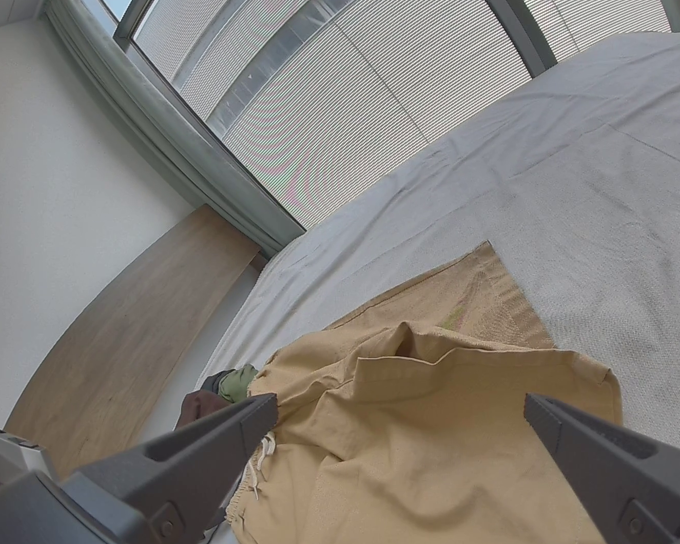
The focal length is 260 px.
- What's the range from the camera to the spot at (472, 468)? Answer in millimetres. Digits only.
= 149
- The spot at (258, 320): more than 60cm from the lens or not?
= yep
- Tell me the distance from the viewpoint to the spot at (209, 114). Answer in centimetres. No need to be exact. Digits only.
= 121
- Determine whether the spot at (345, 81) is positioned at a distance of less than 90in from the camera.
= yep
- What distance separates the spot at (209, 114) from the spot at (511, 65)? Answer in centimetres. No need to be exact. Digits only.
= 144
